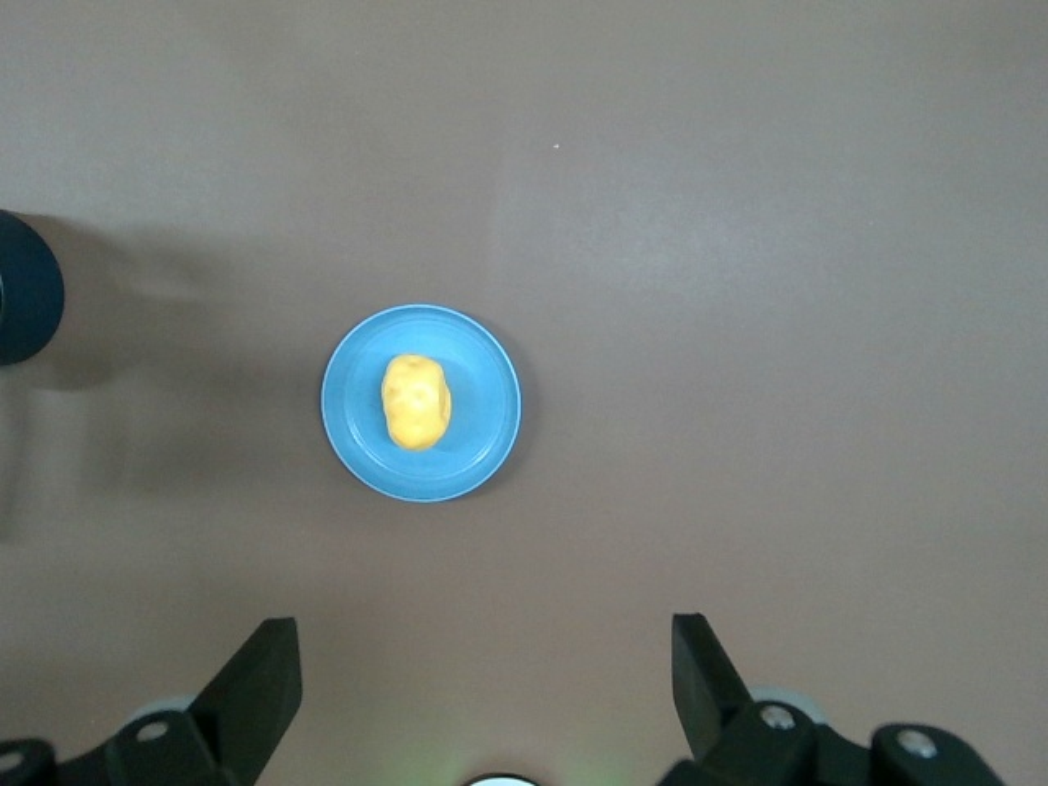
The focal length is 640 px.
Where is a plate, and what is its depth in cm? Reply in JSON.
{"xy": [475, 446], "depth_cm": 64.8}
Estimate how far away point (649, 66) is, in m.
0.596
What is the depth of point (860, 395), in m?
0.639
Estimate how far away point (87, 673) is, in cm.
71.1
